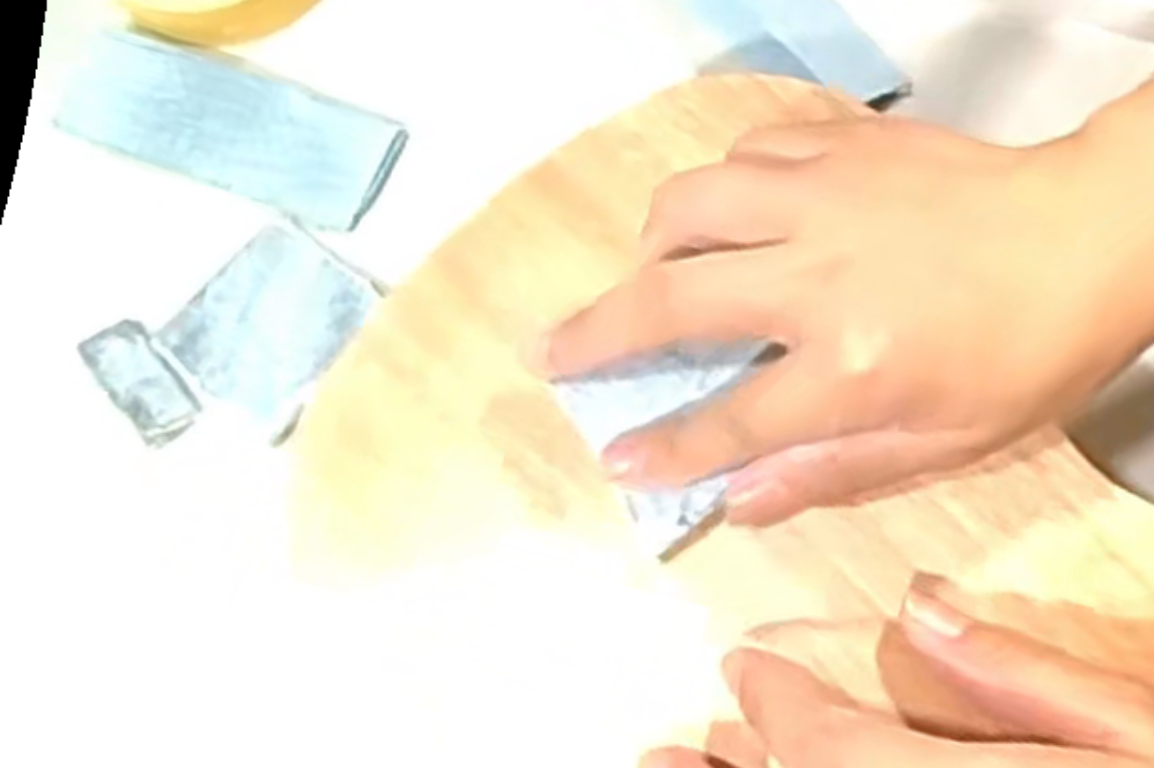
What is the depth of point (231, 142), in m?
0.45
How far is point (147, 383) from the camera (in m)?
0.42
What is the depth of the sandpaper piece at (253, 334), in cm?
42.9
